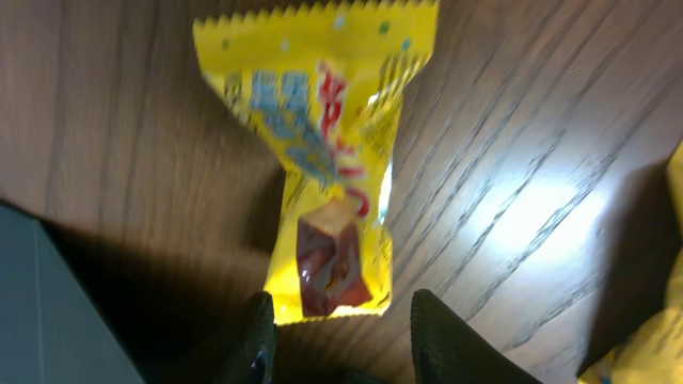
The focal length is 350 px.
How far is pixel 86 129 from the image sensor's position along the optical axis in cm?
13.3

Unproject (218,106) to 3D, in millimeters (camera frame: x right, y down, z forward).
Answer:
(-41, -29, 118)

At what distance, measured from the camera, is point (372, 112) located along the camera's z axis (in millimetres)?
83

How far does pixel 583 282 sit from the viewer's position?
0.410 ft

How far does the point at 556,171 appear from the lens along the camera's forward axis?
0.352ft

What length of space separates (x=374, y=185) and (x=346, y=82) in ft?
0.09

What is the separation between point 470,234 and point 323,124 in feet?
0.24

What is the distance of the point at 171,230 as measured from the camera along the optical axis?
0.497 ft

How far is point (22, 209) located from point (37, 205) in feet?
0.04

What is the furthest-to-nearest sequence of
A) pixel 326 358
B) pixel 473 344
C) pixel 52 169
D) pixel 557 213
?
pixel 326 358, pixel 52 169, pixel 557 213, pixel 473 344

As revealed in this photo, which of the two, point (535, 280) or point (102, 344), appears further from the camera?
point (102, 344)

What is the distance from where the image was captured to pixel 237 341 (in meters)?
0.07

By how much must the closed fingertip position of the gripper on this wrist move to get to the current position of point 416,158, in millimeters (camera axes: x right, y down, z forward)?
(26, -45, 19)

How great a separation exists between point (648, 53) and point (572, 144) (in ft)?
0.09

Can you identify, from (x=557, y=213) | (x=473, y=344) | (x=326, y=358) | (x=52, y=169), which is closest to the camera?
(x=473, y=344)

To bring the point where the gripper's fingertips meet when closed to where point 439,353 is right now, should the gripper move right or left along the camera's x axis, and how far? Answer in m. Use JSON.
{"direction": "right", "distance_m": 0.019}

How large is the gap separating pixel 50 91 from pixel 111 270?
0.09 metres

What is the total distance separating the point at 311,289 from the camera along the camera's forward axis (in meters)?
0.11

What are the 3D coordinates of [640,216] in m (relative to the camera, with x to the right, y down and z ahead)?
(0.096, 0.008, 0.109)

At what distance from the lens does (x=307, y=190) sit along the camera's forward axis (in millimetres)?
105

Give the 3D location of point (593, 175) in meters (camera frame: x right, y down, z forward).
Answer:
(0.079, -0.005, 0.106)

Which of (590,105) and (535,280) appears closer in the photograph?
(590,105)

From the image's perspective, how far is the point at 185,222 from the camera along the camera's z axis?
14.7cm

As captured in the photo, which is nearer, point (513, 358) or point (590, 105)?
point (590, 105)

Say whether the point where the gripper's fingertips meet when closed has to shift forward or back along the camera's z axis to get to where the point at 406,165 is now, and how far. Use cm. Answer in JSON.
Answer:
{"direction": "forward", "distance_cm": 2.1}

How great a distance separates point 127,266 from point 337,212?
0.13 meters

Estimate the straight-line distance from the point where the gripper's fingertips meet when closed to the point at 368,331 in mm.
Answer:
73
